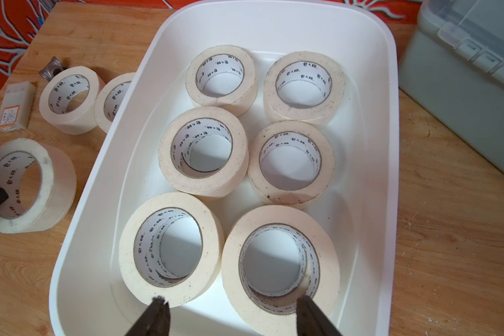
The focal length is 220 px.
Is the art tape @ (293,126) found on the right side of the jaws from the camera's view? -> Yes.
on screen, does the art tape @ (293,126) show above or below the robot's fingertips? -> Above.
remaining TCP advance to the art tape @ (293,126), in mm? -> Around 250 mm.
